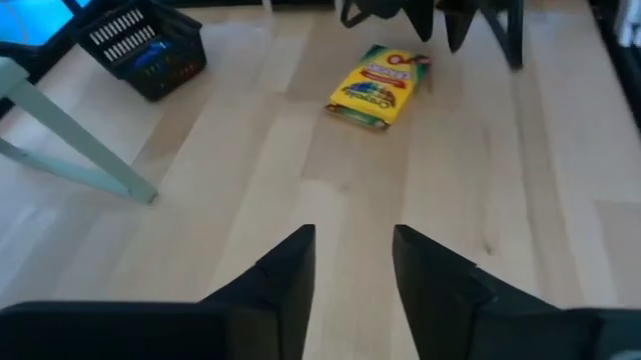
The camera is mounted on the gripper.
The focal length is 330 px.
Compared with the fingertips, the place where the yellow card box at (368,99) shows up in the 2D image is higher.
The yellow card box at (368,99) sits 24.1 centimetres from the gripper's fingertips.
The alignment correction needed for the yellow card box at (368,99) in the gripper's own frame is 3.4 centimetres right and 2.3 centimetres up.
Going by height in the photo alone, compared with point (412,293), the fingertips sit higher.
